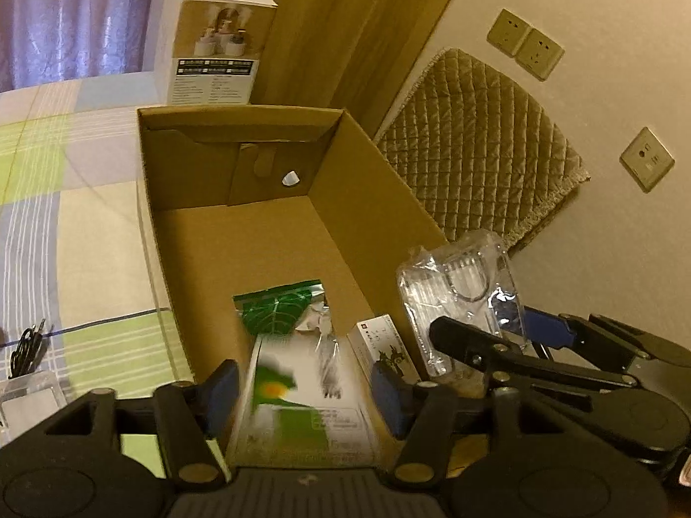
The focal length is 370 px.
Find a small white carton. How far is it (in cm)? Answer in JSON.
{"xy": [375, 339], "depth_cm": 33.1}
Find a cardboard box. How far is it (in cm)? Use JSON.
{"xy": [213, 29], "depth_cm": 38.6}
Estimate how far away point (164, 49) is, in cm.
41.8
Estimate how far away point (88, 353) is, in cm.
26.5
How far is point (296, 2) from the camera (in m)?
0.531
